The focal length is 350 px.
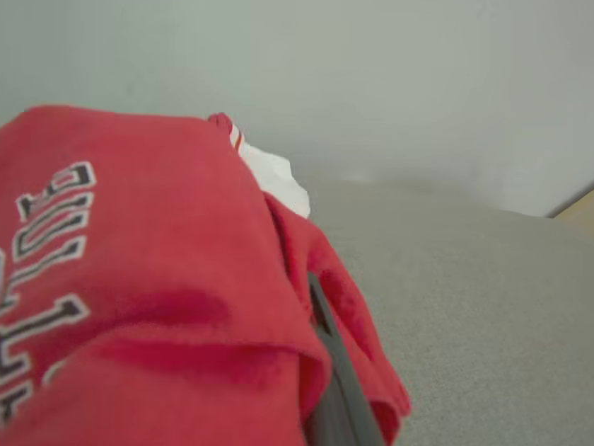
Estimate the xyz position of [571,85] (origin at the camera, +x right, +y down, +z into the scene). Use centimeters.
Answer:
(44.7, -22.5, 57.5)

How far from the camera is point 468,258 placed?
33.7cm

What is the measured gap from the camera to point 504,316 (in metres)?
0.289

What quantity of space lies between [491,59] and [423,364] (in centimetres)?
48.4

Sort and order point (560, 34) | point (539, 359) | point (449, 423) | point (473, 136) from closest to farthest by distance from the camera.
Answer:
point (449, 423)
point (539, 359)
point (560, 34)
point (473, 136)

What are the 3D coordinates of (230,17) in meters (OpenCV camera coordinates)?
(-0.076, -0.232, 0.412)

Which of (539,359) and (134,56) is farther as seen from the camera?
(134,56)

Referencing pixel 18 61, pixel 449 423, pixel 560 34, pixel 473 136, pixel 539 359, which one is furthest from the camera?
pixel 473 136

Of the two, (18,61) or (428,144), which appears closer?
(18,61)

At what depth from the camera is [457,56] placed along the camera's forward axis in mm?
504

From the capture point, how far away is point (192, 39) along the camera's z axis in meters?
0.421

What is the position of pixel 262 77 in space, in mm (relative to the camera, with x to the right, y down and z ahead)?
(-46, -190, 473)

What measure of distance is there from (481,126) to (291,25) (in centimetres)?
37.5

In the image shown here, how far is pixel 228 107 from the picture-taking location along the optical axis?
495 mm

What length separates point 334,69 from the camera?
48.5cm

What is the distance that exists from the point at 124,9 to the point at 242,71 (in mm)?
144

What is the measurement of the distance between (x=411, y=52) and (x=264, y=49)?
20.0cm

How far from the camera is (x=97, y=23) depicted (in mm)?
386

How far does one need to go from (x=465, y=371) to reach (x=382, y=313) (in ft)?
0.230

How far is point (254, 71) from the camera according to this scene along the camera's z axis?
46.5cm

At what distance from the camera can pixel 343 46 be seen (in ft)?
1.523

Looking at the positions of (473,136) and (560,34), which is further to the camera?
(473,136)

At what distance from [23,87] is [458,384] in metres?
0.548
